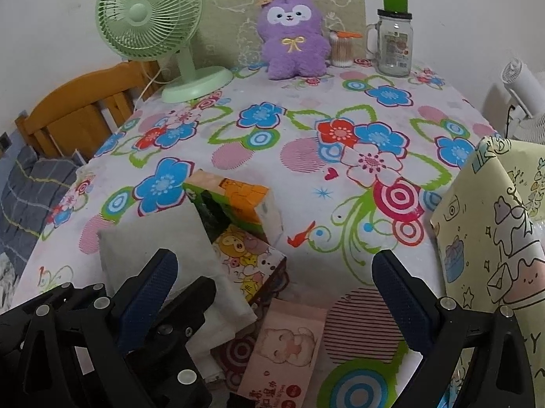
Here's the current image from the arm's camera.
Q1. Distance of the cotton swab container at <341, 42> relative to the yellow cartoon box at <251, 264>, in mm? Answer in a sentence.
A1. I get 486 mm.

